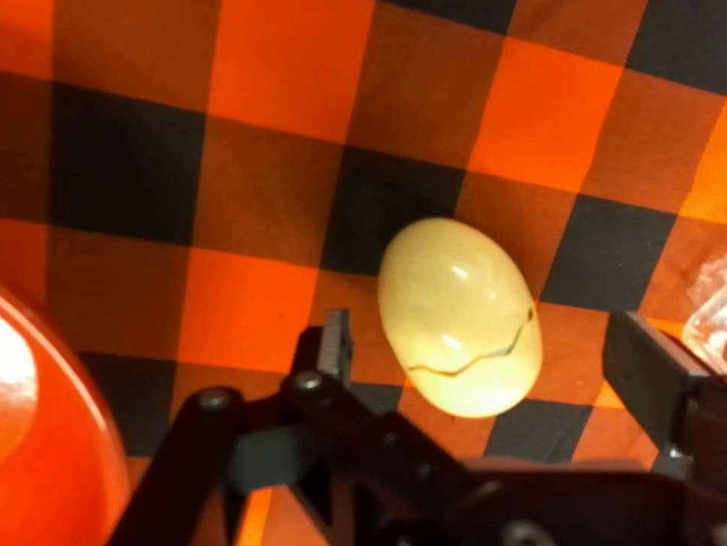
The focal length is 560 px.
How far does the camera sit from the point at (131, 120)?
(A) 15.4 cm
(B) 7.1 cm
(A)

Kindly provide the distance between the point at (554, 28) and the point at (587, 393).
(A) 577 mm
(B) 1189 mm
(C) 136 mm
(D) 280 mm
(C)

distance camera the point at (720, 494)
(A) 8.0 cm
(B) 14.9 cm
(A)

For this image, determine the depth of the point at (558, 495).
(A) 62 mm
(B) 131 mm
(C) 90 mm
(C)

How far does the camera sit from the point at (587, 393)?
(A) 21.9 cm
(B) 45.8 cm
(A)

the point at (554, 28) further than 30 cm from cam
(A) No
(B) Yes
(A)

